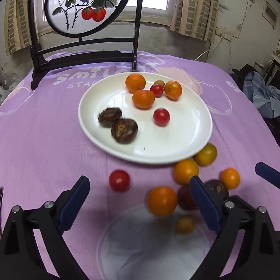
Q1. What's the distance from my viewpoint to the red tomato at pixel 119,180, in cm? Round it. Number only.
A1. 16

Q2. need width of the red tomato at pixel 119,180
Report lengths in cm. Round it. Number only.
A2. 3

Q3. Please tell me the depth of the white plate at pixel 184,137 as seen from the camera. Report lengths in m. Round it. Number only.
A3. 0.23

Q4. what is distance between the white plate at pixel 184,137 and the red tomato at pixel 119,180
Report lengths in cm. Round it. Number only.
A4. 14

